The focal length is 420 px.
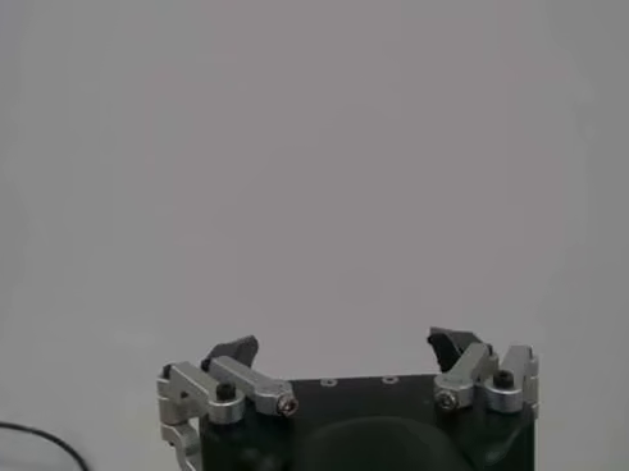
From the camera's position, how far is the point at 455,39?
1.407ft

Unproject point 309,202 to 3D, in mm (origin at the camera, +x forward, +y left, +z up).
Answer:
(472, 6, 36)

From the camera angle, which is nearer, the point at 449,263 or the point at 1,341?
the point at 449,263

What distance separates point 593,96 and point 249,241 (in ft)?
1.271

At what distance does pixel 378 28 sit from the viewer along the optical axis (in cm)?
43.9

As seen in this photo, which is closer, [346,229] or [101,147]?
[346,229]

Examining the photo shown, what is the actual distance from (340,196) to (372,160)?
0.169ft

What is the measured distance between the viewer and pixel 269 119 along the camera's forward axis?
1.557ft

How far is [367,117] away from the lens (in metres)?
0.447

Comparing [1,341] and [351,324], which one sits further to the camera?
[1,341]

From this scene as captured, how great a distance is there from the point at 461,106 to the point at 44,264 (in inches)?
22.27

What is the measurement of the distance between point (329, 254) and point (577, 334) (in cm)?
27.3

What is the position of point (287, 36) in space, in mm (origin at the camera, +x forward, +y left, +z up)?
(461, 29, 216)

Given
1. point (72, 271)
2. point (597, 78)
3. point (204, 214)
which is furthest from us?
point (72, 271)

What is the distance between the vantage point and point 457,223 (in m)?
0.436

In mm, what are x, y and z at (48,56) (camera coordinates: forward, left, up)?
(555, 347, 232)

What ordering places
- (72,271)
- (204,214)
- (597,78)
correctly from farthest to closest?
(72,271) > (204,214) > (597,78)

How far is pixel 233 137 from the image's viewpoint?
0.488 meters

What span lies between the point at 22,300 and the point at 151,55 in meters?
0.385

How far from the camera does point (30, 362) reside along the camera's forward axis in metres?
0.605

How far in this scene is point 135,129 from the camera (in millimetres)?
524

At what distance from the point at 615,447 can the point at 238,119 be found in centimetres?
53.7

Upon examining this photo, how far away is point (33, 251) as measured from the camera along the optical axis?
1.903 ft
